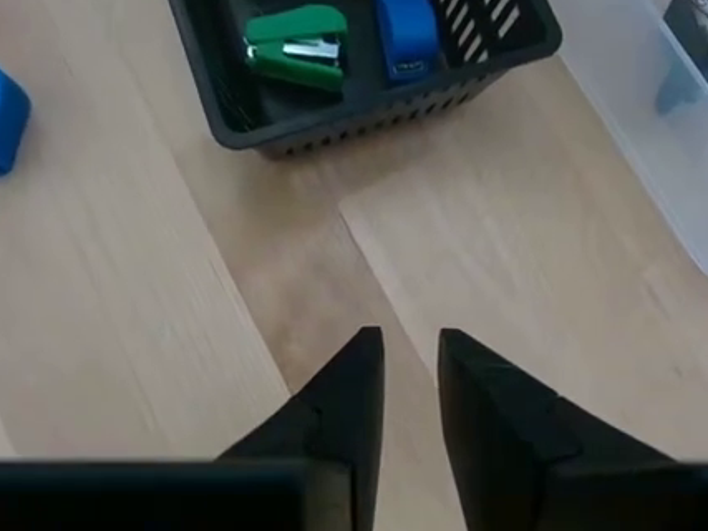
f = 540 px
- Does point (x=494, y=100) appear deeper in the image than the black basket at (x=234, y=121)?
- Yes
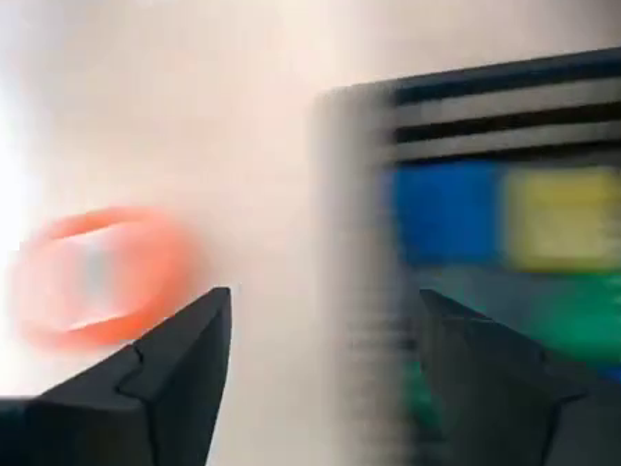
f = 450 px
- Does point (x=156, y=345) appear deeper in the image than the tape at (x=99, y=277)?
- No
